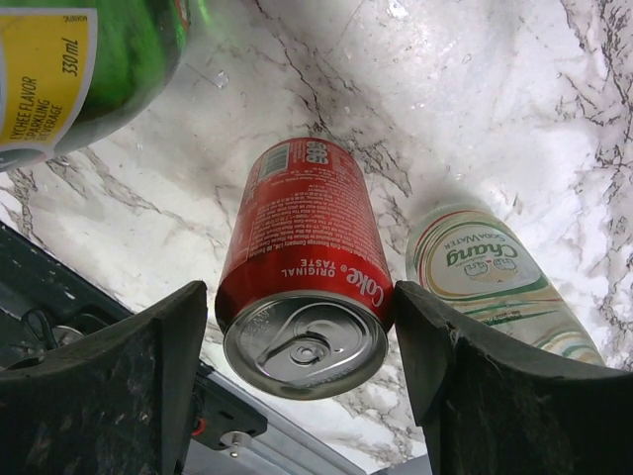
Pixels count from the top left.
What's the z-distance of the red Coke can from the camera (centimetres)? Digits only. Write unknown for anything that's not in the picture.
Answer: 11.9
Tell me the distance from the viewpoint to the spot at pixel (597, 167). Give it in centimetres. Digits only.
Answer: 21.9
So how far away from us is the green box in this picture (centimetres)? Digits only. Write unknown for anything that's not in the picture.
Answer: unknown
